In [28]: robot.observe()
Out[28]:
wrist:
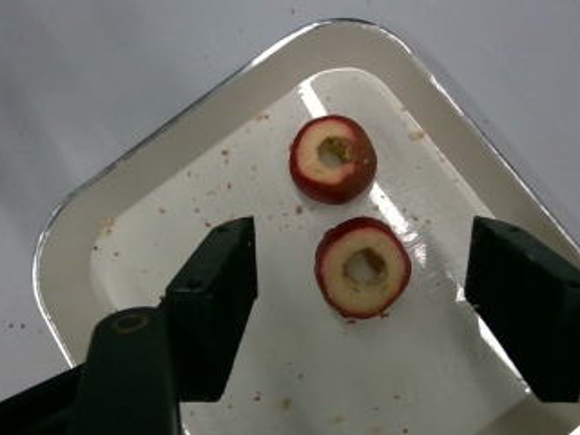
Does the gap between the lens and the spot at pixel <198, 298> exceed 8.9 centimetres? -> Nope.
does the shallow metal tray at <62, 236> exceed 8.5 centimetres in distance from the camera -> Yep.
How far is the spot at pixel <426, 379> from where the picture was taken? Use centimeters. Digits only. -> 13
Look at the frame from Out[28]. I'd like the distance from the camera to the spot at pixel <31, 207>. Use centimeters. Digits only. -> 17
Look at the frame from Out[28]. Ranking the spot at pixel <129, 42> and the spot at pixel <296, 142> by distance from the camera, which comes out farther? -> spot at pixel <129, 42>
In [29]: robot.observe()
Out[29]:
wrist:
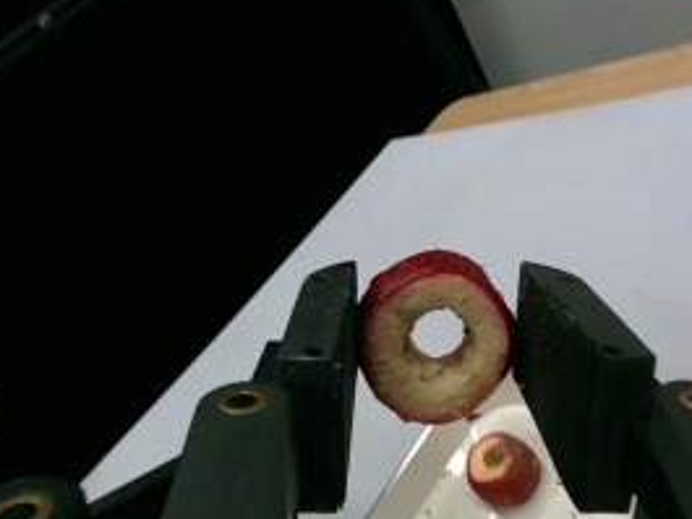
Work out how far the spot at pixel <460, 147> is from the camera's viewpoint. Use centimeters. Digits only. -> 52
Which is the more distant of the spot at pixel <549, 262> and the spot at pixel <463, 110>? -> spot at pixel <463, 110>
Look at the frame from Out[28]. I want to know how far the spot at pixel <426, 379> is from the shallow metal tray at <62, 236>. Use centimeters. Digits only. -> 13
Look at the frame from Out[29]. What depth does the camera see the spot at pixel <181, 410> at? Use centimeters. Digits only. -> 49
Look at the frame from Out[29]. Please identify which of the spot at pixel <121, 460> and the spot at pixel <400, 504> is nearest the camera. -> spot at pixel <400, 504>
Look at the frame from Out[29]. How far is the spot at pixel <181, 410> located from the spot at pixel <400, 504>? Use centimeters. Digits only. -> 29
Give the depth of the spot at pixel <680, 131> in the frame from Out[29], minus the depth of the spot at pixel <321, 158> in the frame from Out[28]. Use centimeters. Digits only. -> 20
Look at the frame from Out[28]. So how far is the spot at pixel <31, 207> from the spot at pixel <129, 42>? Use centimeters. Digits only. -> 8
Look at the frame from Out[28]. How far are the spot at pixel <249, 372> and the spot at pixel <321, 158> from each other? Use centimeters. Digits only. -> 8
